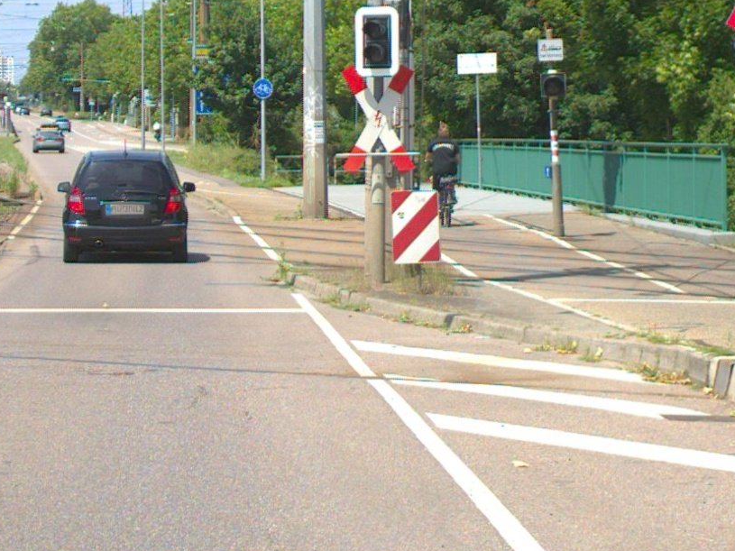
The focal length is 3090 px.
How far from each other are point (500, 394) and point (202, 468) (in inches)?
211

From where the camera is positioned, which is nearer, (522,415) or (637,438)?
(637,438)

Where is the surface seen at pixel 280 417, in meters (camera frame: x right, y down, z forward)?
(-0.54, 0.86, 18.92)

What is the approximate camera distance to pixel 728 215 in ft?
160

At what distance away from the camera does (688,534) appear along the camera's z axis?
13023mm

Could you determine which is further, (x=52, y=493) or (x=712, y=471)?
(x=712, y=471)

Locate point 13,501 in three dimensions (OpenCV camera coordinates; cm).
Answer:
(-161, 102, 1398)

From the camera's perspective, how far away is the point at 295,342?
87.7 ft

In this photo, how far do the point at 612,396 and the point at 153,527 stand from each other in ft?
26.6

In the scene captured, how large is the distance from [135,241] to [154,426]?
80.1ft

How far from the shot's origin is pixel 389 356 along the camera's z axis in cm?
2483

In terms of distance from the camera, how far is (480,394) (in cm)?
2064

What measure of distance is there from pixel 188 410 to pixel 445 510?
565cm

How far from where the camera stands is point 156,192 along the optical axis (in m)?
42.3

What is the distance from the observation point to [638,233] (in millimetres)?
50173

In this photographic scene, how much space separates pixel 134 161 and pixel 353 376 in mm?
20218

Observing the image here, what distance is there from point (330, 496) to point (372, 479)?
29.8 inches

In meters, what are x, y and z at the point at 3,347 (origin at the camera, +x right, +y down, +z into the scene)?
(-3.06, 0.60, 25.92)

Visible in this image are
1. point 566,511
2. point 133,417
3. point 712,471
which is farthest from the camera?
point 133,417

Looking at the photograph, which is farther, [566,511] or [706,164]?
[706,164]

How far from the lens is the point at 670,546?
41.4ft

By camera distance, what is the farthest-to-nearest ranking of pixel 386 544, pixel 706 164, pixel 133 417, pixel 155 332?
pixel 706 164 → pixel 155 332 → pixel 133 417 → pixel 386 544

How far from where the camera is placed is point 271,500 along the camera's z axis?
14.1 m
